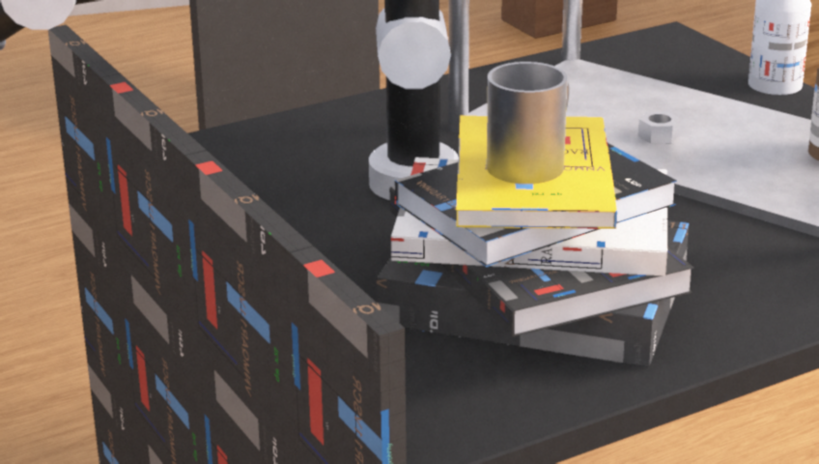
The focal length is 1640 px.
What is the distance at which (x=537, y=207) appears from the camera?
4.402 feet

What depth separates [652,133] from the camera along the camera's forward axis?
1.74 m

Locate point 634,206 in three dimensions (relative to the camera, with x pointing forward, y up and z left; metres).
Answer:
(1.406, 0.022, -0.192)

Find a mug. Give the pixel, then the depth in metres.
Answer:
[526,122], 1.353 metres

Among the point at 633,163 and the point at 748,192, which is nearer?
the point at 633,163

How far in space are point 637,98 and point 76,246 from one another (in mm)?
646

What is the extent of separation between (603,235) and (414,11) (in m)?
0.33

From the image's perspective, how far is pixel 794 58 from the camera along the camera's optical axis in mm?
1872

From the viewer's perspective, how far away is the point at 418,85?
1593 millimetres

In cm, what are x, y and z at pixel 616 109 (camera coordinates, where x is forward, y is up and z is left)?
(182.7, 13.6, -23.0)

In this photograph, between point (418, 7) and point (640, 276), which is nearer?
point (640, 276)

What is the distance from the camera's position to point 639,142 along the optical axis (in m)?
1.75

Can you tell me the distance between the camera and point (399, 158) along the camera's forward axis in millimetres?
1646

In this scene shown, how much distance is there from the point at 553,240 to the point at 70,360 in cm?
135.7

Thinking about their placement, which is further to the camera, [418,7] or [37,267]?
[37,267]

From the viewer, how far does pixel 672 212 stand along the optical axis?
64.12 inches

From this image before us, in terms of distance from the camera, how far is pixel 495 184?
4.529ft

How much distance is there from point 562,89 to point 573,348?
21.9cm
